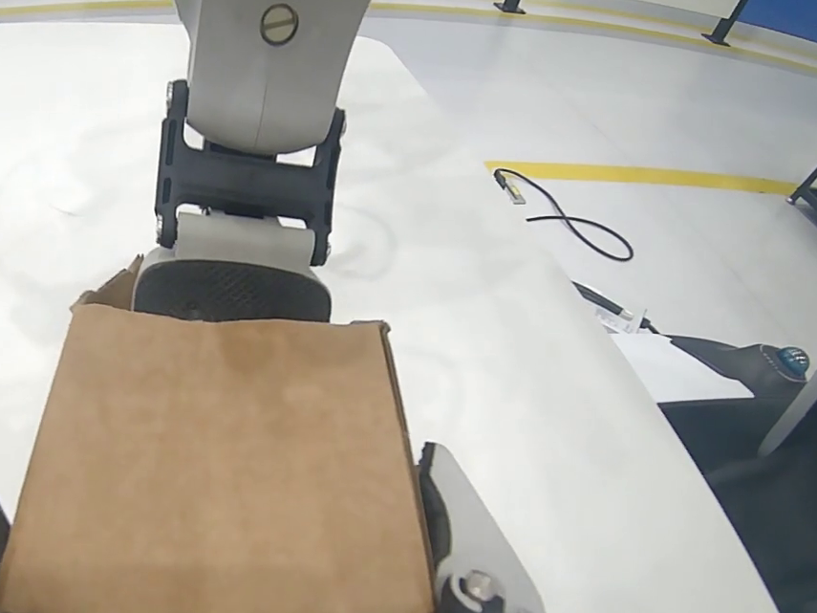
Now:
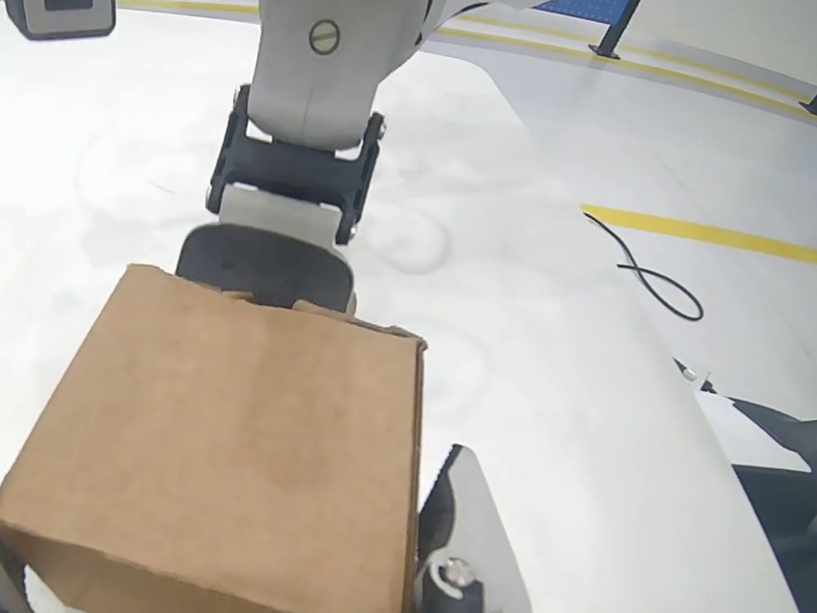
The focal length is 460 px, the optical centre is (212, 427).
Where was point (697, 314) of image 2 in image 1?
[627, 254]
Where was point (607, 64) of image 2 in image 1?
[513, 20]
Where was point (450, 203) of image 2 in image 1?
[365, 186]
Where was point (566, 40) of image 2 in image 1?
[470, 1]
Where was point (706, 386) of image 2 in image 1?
[644, 324]
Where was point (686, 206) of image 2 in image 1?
[604, 150]
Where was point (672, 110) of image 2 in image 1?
[580, 58]
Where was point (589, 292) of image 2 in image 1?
[512, 260]
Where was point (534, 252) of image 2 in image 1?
[454, 227]
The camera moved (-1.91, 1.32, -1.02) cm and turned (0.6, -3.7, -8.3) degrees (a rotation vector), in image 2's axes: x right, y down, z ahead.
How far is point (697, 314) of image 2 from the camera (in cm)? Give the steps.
In image 1: (627, 254)
Lens distortion: too large to triangulate
Depth by eye ~ 119.0 cm
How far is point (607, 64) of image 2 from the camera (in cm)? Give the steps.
In image 1: (513, 20)
Lens distortion: too large to triangulate
Depth by eye ~ 226.7 cm
